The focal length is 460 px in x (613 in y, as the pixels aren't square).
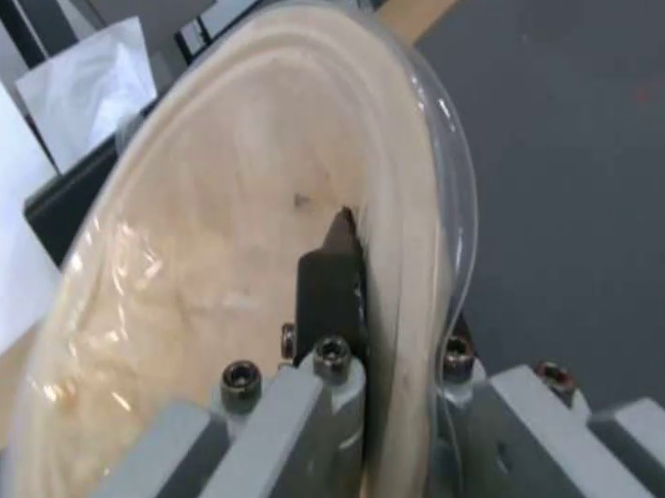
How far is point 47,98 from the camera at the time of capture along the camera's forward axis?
43.1cm

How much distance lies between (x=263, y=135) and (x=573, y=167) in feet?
0.495

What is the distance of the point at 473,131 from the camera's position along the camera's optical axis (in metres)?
0.295

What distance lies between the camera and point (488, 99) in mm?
315

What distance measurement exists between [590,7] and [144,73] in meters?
0.428

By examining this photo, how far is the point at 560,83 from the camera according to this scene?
0.917 feet

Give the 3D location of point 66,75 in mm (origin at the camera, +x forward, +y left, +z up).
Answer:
(440, 262, 129)

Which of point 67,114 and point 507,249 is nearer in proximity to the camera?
point 507,249

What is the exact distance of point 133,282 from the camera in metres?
0.199

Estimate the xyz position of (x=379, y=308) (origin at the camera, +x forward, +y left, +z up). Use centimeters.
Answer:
(11.6, -1.2, -1.1)

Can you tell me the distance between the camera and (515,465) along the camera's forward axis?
8.3 centimetres

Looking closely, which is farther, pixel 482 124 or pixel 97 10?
pixel 97 10

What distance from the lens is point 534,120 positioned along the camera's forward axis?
0.874 feet

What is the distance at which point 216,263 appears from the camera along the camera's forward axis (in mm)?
189

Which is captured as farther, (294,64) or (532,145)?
(532,145)

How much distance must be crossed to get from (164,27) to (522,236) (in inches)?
71.60

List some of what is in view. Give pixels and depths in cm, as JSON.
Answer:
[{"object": "bowl", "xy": [228, 282], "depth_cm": 18.7}]

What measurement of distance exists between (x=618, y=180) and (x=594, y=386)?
0.290ft
